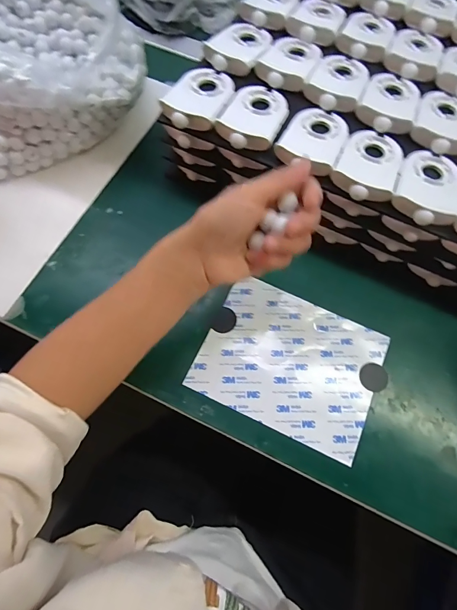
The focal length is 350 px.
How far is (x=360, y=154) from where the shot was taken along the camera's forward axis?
1.138 ft

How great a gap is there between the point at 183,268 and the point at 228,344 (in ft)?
0.385

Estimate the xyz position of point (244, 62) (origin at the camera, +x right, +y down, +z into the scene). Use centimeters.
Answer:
(1.8, -26.3, 38.2)

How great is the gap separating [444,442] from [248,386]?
19.4 cm

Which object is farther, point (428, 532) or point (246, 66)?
point (246, 66)

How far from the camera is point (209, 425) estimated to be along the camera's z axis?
0.335m

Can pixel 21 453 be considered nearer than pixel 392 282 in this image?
Yes

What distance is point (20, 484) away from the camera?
0.238m

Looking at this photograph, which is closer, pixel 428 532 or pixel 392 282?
pixel 428 532

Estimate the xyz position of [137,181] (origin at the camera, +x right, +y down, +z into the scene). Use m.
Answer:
(-0.115, -0.156, 0.446)

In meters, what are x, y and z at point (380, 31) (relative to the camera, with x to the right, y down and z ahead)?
(0.183, -0.328, 0.424)

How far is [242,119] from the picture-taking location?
35.4cm

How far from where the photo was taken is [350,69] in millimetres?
392

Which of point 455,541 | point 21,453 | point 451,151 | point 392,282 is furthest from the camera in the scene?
point 392,282

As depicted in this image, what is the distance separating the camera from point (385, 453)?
1.092ft

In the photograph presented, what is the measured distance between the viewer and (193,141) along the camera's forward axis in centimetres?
37.8

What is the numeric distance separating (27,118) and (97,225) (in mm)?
133

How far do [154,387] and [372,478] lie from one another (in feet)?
0.722

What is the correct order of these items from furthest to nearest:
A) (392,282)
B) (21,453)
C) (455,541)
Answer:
(392,282), (455,541), (21,453)

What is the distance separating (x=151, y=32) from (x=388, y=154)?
432 mm

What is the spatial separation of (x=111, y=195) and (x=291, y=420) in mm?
332

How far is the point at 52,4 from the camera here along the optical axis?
0.426 metres

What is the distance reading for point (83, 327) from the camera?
295 mm
